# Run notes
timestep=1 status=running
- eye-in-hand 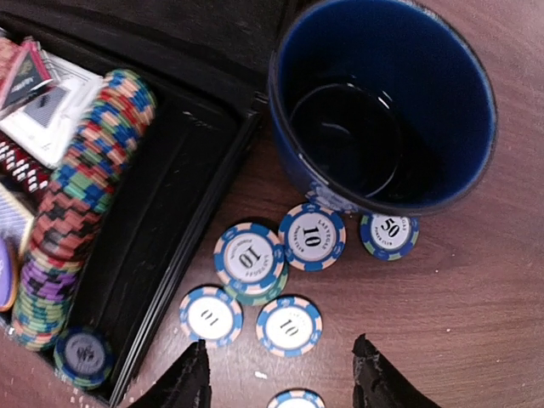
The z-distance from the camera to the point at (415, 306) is 0.168 meters.
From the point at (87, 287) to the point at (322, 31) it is 0.201 meters.
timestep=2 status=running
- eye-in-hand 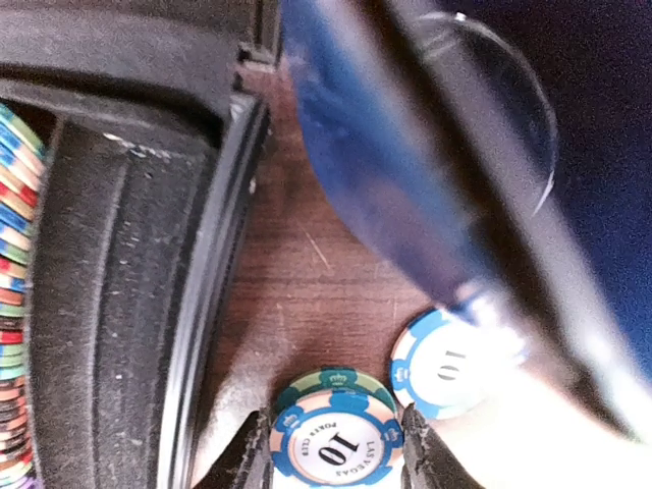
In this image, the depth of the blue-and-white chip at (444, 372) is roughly 0.099 meters.
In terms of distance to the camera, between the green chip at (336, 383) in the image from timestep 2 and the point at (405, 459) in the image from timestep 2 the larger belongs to the green chip at (336, 383) in the image from timestep 2.
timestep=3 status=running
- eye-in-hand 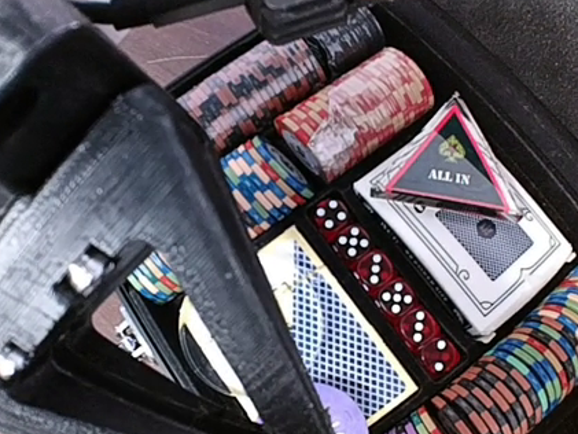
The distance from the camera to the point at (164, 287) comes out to 0.199 meters.
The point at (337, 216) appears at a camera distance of 0.214 meters.
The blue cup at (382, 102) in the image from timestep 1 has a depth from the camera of 0.161 meters.
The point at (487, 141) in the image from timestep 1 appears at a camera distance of 0.088 meters.
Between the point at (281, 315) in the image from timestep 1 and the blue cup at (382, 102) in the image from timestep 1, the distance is 0.143 meters.
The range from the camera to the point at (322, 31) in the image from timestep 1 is 0.107 meters.
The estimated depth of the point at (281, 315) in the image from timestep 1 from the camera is 0.163 meters.
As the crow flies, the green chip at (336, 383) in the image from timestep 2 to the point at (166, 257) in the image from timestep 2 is 0.058 meters.
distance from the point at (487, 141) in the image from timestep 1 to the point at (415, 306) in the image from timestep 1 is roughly 0.123 meters
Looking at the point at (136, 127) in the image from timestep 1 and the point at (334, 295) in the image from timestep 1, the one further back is the point at (334, 295) in the image from timestep 1.
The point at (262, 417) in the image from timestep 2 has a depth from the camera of 0.083 meters.
